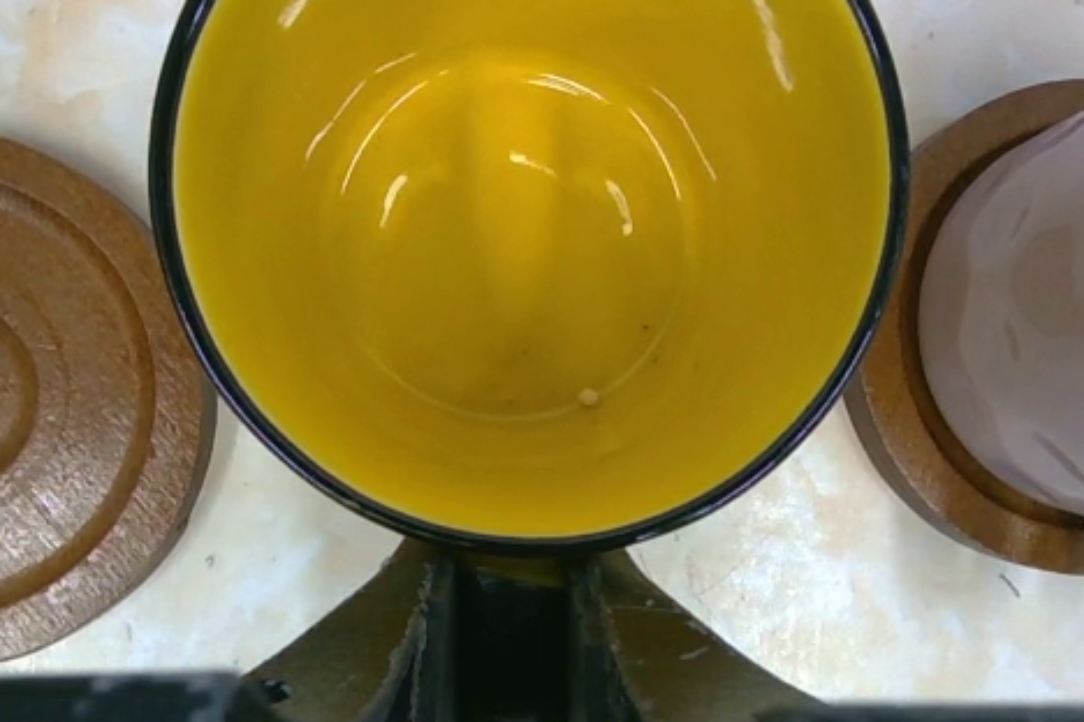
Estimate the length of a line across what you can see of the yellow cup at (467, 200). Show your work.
Physical size: about 8.5 cm
Edge pixels: (154, 200), (904, 200)
Size in the image = 904 - 154 = 750 px
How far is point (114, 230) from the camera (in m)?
0.183
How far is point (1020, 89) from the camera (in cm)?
20.7
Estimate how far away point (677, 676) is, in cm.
7.8
